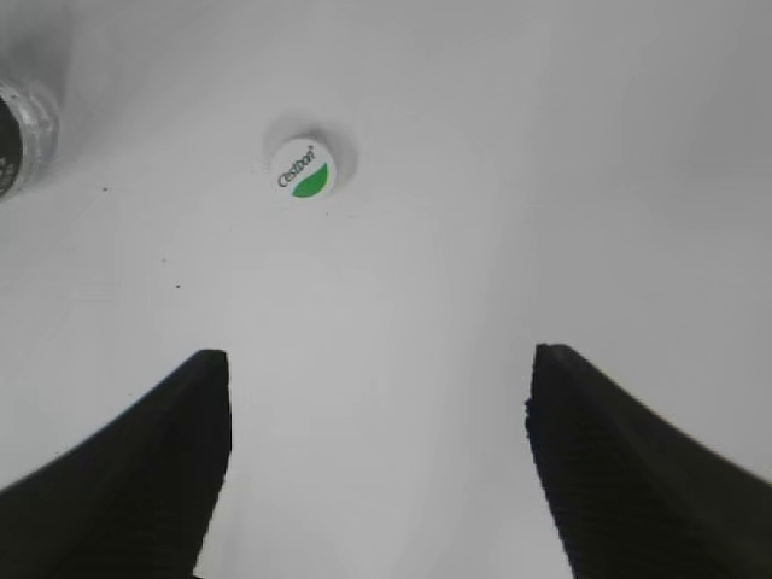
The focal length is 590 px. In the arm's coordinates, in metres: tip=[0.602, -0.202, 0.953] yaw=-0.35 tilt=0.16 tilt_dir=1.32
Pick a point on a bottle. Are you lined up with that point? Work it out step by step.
Bottle: pixel (28, 103)
Going straight down, the gripper lands at: (381, 227)
Error right in the image: about -0.150 m
Error up in the image: about 0.056 m
Image right, in the arm's axes = (cos(yaw), sin(yaw)) = (cos(-0.35), sin(-0.35)) = (0.939, -0.343)
Image up, in the arm's axes = (-sin(yaw), cos(yaw)) = (0.343, 0.939)
Move = error right * image right + error up * image up = -0.150 * (0.939, -0.343) + 0.056 * (0.343, 0.939) = (-0.122, 0.104) m
Target = tip + move = (0.602, -0.202) + (-0.122, 0.104) = (0.480, -0.098) m
Distance to move = sqrt((-0.122)^2 + 0.104^2) = 0.160 m
Lined up (within 0.02 m)? 0.160 >= 0.02, so no
